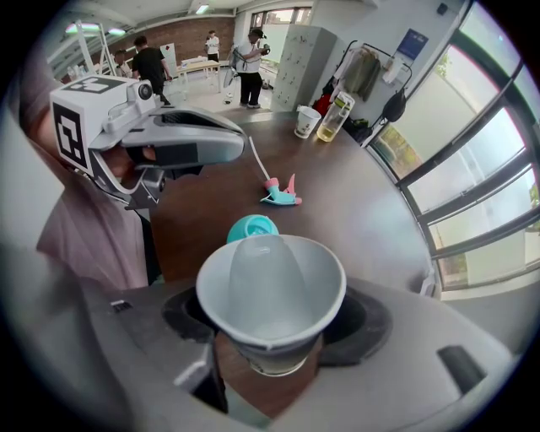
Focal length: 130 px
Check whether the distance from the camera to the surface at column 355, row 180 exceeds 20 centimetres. Yes
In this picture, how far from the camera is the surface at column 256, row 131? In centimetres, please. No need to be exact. Roughly 37 centimetres
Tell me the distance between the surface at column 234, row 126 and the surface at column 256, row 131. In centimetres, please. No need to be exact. Roughly 31 centimetres
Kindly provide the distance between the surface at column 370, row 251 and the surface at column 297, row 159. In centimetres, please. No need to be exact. Roughly 32 centimetres
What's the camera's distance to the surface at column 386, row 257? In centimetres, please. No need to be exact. Roughly 28 centimetres
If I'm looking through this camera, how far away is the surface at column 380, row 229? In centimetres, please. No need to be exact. Roughly 32 centimetres
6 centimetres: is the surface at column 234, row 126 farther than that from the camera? Yes
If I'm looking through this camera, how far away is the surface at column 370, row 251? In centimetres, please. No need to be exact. Roughly 28 centimetres
